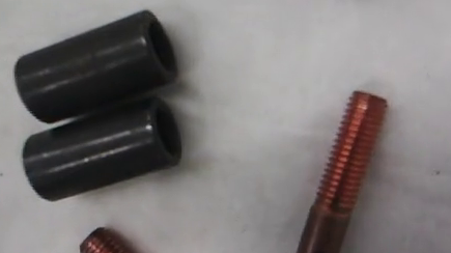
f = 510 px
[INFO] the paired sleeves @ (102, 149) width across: 1.7cm.
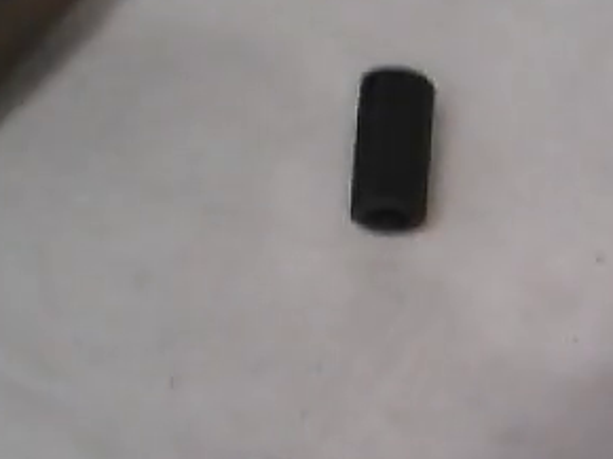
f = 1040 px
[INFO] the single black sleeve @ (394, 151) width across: 1.8cm.
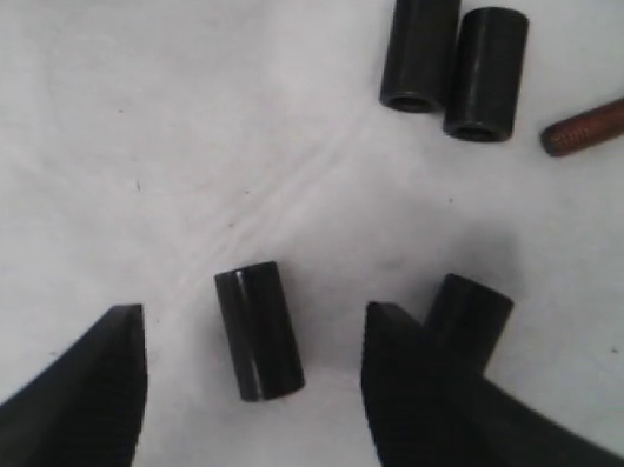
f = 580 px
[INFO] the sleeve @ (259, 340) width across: 1.7cm.
